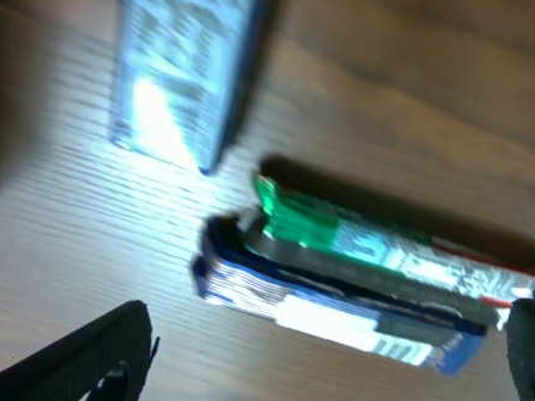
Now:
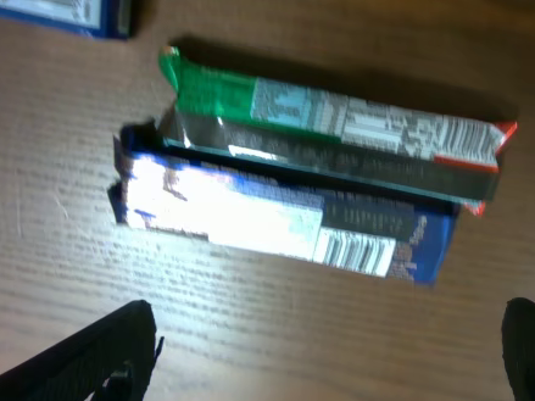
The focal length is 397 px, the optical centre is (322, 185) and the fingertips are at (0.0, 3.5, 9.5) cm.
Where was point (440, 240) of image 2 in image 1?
[469, 351]
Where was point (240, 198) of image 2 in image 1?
[309, 303]
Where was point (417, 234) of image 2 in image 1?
[451, 344]
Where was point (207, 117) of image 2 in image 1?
[292, 243]
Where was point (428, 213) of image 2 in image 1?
[464, 332]
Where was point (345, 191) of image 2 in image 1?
[398, 311]
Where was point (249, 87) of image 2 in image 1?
[333, 226]
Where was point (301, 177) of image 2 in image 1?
[364, 295]
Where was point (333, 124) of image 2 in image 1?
[401, 264]
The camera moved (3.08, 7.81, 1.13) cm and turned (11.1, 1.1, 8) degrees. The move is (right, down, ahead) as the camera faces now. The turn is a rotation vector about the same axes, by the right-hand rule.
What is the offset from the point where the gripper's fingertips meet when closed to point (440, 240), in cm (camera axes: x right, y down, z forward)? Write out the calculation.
Same point in image 1: (469, 351)
Lens distortion: small
With the camera's turn undone = (469, 351) rotated by (-11.1, -1.1, -8) degrees = (504, 424)
Disparity in y = 424 - 240 = 184 px
Pixels from centre = 424 - 185 = 239 px
Depth = (focal length · move down - pixels from centre · move ahead) / disparity = (397 · 7.81 - 239 · 1.13) / 184 = (3100.57 - 270.07) / 184 = 2830.5 / 184 = 15.4 cm
Right of the camera = (x - centre x) · depth / focal length = (440 - 322) · 15.4 / 397 = 4.6 cm
Down from the camera = (y - centre y) · depth / focal length = (240 - 185) · 15.4 / 397 = 2.1 cm
Offset = (right, down, depth) - fingertips = (4.6, 2.1, 15.4) - (0.0, 3.5, 9.5) = (4.6, -1.4, 5.9) cm
Between the fingers? no
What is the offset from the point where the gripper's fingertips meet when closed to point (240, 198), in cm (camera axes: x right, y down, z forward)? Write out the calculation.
Same point in image 1: (309, 303)
Lens distortion: small
With the camera's turn undone = (309, 303) rotated by (-11.1, -1.1, -8) degrees = (324, 394)
Disparity in y = 394 - 198 = 196 px
Pixels from centre = 394 - 185 = 209 px
Depth = (focal length · move down - pixels from centre · move ahead) / disparity = (397 · 7.81 - 209 · 1.13) / 196 = (3100.57 - 236.17) / 196 = 2864.4 / 196 = 14.6 cm
Right of the camera = (x - centre x) · depth / focal length = (240 - 322) · 14.6 / 397 = -3.0 cm
Down from the camera = (y - centre y) · depth / focal length = (198 - 185) · 14.6 / 397 = 0.5 cm
Offset = (right, down, depth) - fingertips = (-3.0, 0.5, 14.6) - (0.0, 3.5, 9.5) = (-3.0, -3.0, 5.1) cm
Between the fingers? no
